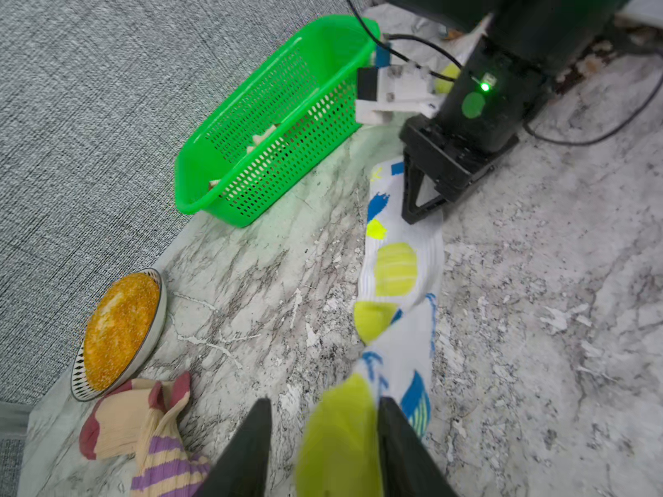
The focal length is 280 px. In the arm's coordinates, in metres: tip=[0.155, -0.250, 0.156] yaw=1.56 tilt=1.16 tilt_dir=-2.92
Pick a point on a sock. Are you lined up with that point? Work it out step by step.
Sock: pixel (405, 249)
Going straight down, the gripper lands at: (321, 411)
Error right in the picture ~ 0.022 m
Error up in the picture ~ 0.153 m
Picture right, in the arm's axes = (cos(yaw), sin(yaw)) = (cos(1.56), sin(1.56)) = (0.011, 1.000)
Picture up, in the arm's axes = (-sin(yaw), cos(yaw)) = (-1.000, 0.011)
Move = error right * picture right + error up * picture up = 0.022 * (0.011, 1.000) + 0.153 * (-1.000, 0.011) = (-0.153, 0.024) m
Goal = tip + move = (0.155, -0.250) + (-0.153, 0.024) = (0.002, -0.226) m
Length of the move = sqrt((-0.153)**2 + 0.024**2) = 0.155 m
Lined up (within 0.02 m)? 0.155 >= 0.02, so no
